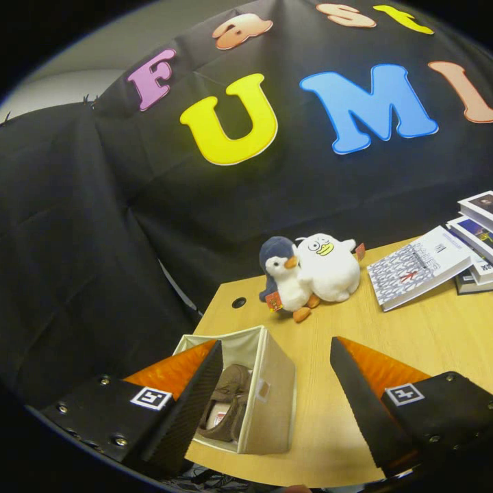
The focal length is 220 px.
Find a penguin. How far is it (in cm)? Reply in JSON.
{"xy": [329, 264], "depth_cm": 53.3}
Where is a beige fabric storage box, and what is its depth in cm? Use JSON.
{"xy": [250, 348], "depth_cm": 38.2}
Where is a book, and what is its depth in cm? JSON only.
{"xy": [423, 264], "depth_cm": 45.4}
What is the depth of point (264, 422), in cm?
23.1
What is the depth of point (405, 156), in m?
0.510
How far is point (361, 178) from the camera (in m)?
0.592
